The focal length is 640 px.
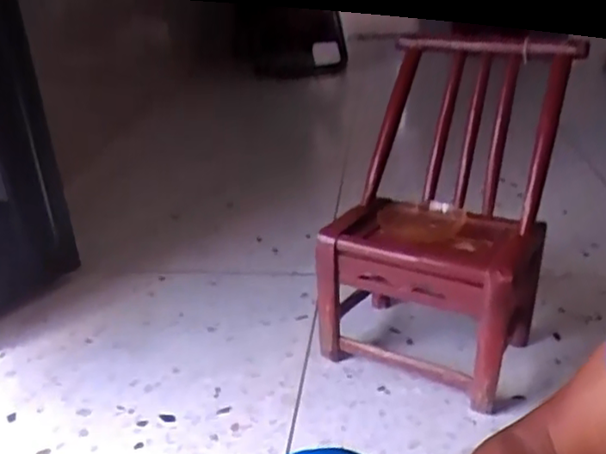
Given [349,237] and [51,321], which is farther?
[51,321]

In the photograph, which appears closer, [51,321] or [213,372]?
[213,372]

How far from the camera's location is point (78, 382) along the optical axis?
1.33m

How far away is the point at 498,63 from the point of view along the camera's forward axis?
4.370 feet

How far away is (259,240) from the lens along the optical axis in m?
1.86

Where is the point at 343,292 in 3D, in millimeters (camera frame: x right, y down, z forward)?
(87, 144, 1397)

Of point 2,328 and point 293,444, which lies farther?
point 2,328

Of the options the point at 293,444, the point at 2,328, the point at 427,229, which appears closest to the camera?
the point at 293,444

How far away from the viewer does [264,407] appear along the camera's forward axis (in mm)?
1214

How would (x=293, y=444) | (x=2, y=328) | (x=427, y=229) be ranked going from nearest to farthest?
(x=293, y=444) → (x=427, y=229) → (x=2, y=328)

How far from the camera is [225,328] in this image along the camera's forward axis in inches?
57.90

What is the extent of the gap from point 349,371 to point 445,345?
0.23m

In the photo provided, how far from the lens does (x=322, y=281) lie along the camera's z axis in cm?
126.0

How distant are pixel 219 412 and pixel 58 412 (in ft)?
1.05

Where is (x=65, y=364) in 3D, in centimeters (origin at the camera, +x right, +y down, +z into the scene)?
(-52.0, 30.1, 140.1)

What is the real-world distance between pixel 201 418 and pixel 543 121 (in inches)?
34.01

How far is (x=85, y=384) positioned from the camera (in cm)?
132.2

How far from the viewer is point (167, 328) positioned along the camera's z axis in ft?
4.95

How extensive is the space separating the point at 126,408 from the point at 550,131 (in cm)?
99.1

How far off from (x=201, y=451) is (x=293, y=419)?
0.18 metres

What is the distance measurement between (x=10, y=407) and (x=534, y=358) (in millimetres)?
1084

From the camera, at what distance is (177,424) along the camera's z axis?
4.014 feet

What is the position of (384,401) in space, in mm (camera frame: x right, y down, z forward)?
(156, 336, 1226)
